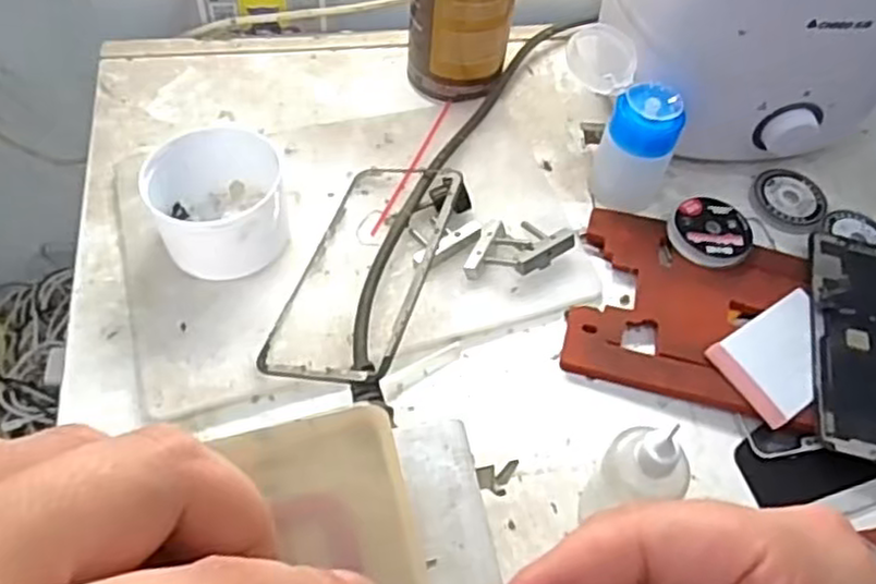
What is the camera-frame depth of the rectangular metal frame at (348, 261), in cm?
40.2
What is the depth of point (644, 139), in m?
0.436
